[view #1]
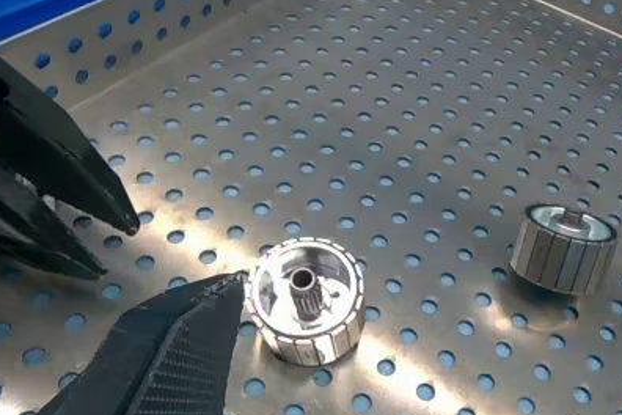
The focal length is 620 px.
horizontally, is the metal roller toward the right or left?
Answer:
right
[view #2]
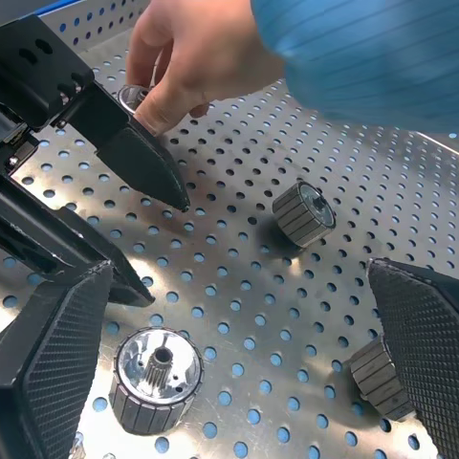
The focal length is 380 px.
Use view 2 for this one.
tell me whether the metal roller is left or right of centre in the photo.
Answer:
left
